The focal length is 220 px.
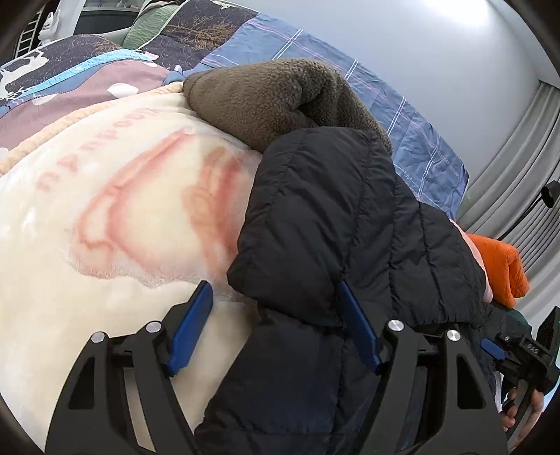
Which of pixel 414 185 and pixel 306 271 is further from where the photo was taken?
pixel 414 185

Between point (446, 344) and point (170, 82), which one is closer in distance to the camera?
point (446, 344)

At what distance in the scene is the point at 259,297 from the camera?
4.22 inches

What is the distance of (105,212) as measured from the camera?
120mm

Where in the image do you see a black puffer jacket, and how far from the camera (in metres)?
(350, 216), 0.140 metres

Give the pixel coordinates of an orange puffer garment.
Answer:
(504,269)

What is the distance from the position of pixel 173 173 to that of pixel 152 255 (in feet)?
0.299

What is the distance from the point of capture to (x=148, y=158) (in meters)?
0.179

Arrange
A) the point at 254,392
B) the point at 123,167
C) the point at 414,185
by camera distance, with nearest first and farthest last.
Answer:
the point at 254,392 < the point at 123,167 < the point at 414,185

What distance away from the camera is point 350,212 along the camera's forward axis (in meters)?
0.141

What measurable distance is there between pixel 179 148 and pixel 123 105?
6.93 inches

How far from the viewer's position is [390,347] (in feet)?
0.210

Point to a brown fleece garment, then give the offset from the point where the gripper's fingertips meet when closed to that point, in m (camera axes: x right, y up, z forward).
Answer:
(273, 98), offset (-0.004, 0.173, 0.070)

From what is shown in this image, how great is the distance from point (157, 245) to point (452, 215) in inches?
55.25

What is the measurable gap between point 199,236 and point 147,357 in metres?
0.102

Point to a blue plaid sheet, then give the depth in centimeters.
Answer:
(385, 98), 82.1 centimeters

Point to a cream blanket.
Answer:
[105,216]

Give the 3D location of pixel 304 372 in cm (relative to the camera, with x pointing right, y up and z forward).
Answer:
(1.4, -7.2, 9.0)

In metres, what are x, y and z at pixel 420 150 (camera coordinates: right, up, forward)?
(0.745, 0.403, 0.891)

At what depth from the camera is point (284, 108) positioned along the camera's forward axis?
213 millimetres

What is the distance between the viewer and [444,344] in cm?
5.5

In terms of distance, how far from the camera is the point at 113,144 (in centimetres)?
17.1
